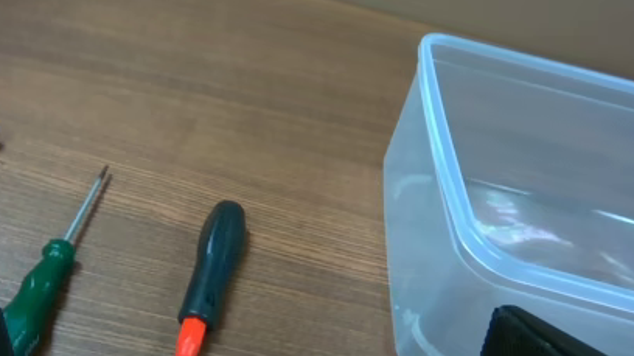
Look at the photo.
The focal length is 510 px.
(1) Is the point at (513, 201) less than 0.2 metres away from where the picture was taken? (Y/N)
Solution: N
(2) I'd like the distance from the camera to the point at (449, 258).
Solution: The camera sees the point at (449, 258) at a depth of 0.216 metres.
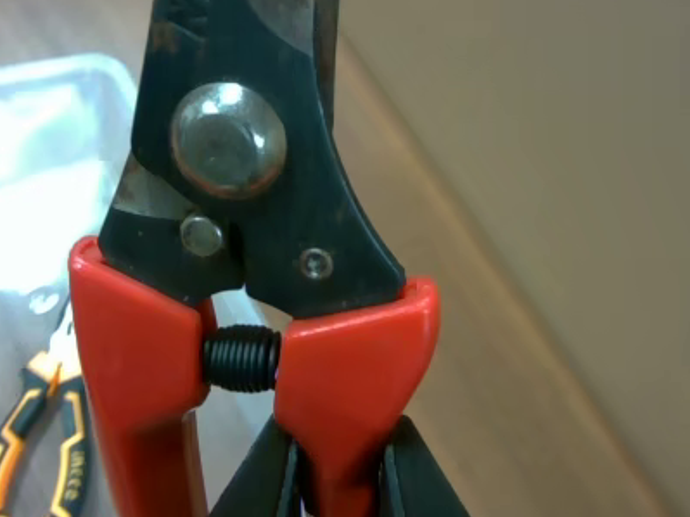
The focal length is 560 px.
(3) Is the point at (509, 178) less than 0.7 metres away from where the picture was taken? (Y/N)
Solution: Y
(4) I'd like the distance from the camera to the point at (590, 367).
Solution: The camera sees the point at (590, 367) at a depth of 0.466 metres.
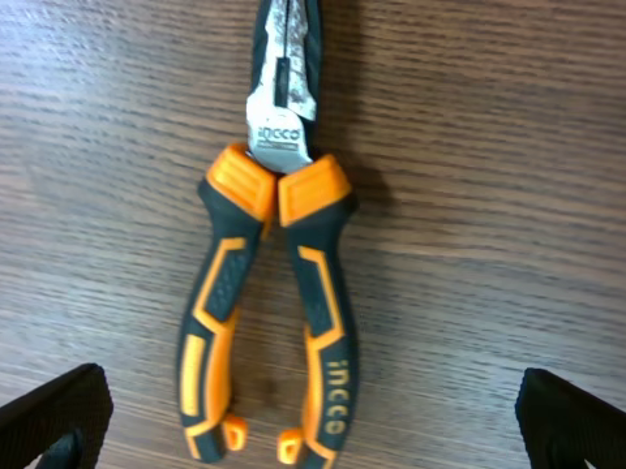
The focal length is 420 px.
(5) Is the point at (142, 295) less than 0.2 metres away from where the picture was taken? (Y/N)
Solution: Y
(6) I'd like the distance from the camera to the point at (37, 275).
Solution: The camera sees the point at (37, 275) at a depth of 0.144 metres.
